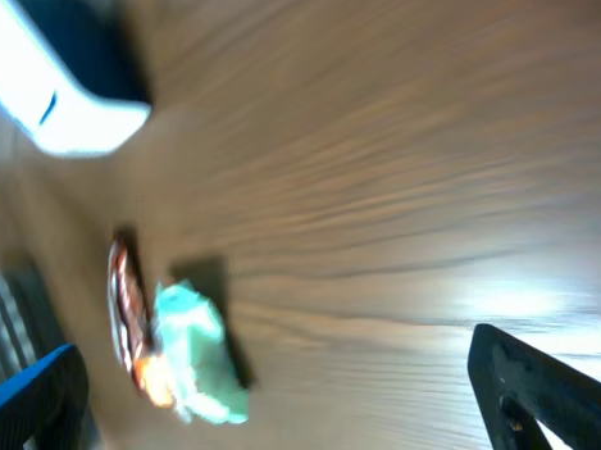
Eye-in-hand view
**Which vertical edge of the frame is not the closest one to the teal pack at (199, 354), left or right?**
right

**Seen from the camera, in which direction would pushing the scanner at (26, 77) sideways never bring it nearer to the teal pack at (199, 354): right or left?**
left

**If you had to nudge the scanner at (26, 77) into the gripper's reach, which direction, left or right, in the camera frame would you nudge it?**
right

